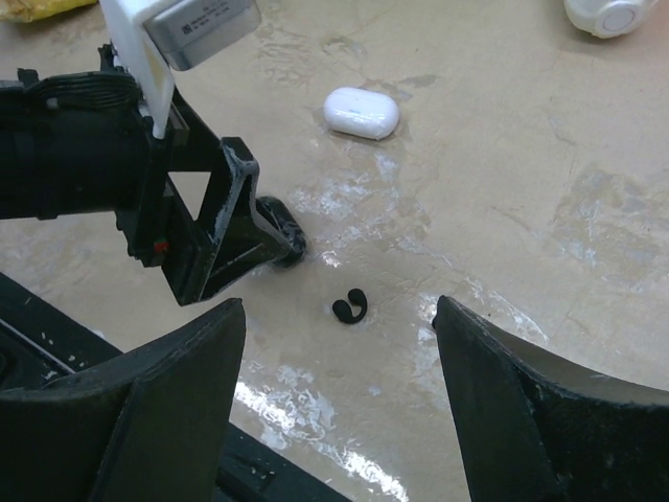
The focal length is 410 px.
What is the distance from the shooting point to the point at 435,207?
32.7cm

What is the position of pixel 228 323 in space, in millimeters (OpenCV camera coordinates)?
(-35, 20, 126)

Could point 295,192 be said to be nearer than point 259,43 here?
Yes

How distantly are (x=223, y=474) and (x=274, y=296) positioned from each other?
135 mm

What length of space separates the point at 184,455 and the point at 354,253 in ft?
0.807

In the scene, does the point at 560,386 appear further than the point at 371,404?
No

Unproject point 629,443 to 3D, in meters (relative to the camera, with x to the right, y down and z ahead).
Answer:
(0.037, 0.024, 0.052)

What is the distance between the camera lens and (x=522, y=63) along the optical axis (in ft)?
1.155

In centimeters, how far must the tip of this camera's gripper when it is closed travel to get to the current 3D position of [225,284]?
11.8

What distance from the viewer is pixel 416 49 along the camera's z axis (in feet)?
1.243

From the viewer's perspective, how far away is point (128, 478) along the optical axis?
2.76 inches

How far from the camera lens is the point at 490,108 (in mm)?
345

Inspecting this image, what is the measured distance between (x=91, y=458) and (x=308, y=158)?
0.327m

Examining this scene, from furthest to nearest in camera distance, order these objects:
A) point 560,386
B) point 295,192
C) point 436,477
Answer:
1. point 295,192
2. point 436,477
3. point 560,386

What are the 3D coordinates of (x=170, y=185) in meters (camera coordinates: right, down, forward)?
(-0.089, -0.037, 0.211)

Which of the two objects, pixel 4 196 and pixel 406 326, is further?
pixel 406 326

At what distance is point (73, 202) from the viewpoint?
0.186m

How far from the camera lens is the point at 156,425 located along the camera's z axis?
7.8cm

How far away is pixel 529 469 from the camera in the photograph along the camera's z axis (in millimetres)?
74

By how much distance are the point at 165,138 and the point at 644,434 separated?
0.619 ft

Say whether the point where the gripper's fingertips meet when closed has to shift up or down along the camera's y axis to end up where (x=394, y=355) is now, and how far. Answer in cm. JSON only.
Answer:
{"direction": "down", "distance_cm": 5.3}

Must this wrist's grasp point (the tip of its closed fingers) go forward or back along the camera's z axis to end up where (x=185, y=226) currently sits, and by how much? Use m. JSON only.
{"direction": "forward", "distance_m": 0.052}

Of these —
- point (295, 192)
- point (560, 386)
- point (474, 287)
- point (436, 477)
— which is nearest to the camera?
point (560, 386)

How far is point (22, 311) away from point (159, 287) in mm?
142

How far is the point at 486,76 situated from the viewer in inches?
13.98

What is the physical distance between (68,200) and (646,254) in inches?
13.89

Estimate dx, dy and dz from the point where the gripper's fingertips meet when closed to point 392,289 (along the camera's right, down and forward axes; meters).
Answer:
(0.039, 0.006, 0.165)
